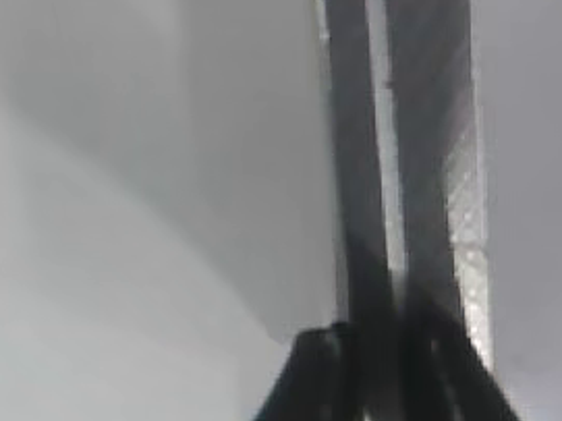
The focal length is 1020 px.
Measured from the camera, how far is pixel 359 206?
0.13 meters

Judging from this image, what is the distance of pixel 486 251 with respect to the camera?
13.6cm

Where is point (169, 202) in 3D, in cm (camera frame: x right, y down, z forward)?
(-1.5, -0.1, 13.8)

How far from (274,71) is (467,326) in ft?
0.14

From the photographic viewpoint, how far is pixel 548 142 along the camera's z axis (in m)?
0.13

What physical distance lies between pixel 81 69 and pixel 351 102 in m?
0.03

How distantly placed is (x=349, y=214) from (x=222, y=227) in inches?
0.71

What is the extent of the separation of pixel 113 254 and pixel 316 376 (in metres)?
0.05

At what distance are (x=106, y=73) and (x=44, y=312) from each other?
36 mm

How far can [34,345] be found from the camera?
148mm

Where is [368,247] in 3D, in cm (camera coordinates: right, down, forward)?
(1.1, 0.5, 13.4)

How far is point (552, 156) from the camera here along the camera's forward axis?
0.432ft

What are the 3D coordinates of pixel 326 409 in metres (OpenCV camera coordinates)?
(0.004, 0.019, 0.097)

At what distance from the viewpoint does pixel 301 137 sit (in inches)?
5.34

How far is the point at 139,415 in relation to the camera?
15.2 cm

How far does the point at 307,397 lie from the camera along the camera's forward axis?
99 millimetres

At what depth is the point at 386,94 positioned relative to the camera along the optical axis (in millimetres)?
127

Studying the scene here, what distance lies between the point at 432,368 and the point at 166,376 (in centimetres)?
5.5
